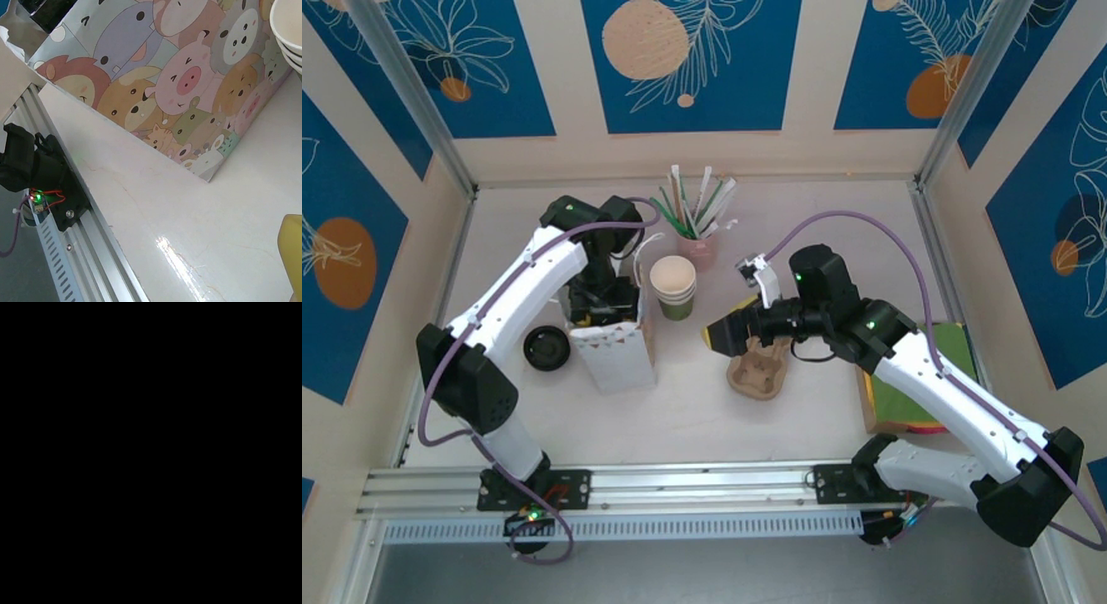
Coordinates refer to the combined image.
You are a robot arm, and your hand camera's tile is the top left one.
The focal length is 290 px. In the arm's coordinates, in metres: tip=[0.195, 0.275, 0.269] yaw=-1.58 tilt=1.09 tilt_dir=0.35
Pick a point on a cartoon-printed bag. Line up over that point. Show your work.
Cartoon-printed bag: at (193, 60)
Going straight down, the gripper lands at: (284, 267)
Offset right in the image ≈ -0.004 m
Offset up in the image ≈ 0.140 m
Image right, in the arm's axes = (cos(yaw), sin(yaw)) = (cos(-1.58), sin(-1.58)) = (-0.009, -1.000)
Image up, in the arm's axes = (-sin(yaw), cos(yaw)) = (1.000, -0.009)
Move = offset right × image right + offset up × image up = -0.004 × (-0.009, -1.000) + 0.140 × (1.000, -0.009) = (0.140, 0.003) m
Goal = tip + move = (0.195, 0.275) + (0.140, 0.003) = (0.335, 0.278) m
Length of the move = √(0.140² + 0.003²) = 0.140 m
Lined up before the move (within 0.02 m)? 0.140 ≥ 0.02, so no
